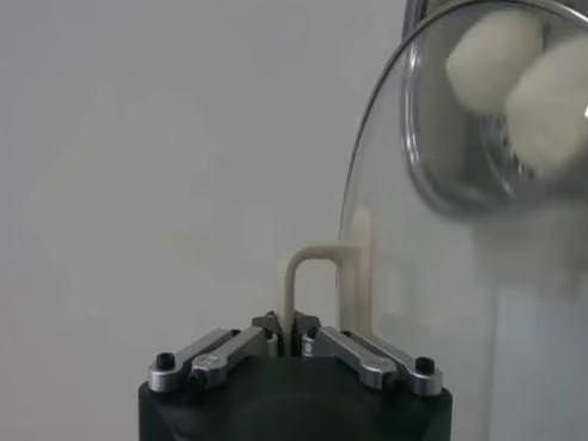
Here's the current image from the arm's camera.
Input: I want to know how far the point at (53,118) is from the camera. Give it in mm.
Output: around 520 millimeters
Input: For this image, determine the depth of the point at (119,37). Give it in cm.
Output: around 51.7 centimeters
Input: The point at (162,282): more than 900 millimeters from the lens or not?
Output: no
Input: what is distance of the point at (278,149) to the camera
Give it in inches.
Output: around 21.1 inches
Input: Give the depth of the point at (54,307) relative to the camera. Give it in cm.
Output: around 52.9 centimeters
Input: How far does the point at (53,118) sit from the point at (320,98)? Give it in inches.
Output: around 14.5 inches
